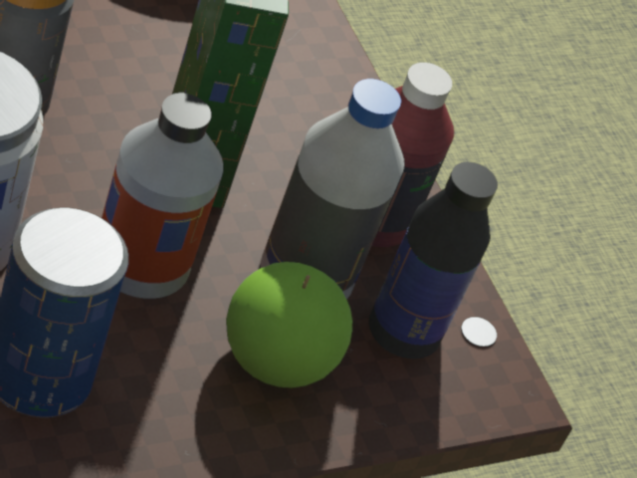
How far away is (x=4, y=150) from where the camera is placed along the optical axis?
3.717ft

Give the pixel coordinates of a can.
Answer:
[57, 309]

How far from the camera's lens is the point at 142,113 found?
1.36 meters

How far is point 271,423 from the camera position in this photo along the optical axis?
1.21 m

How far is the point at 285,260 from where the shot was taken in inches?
49.55

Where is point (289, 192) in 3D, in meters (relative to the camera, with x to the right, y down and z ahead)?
(-0.019, -0.030, 1.238)

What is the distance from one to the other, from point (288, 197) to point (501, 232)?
130.4 cm

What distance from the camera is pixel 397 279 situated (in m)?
1.24

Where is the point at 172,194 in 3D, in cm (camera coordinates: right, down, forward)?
(-8.9, -2.7, 117.9)

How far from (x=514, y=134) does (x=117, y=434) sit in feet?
5.11

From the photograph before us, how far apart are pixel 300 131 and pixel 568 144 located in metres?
1.33

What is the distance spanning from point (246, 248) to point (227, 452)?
0.564 ft

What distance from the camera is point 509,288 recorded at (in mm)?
2453

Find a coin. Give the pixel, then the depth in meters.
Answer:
(479, 332), 1.303 meters

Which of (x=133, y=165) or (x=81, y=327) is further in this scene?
(x=133, y=165)

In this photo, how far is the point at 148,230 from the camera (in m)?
1.20

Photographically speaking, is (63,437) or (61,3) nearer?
(63,437)

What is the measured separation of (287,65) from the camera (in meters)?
1.44

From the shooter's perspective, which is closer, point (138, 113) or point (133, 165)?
point (133, 165)
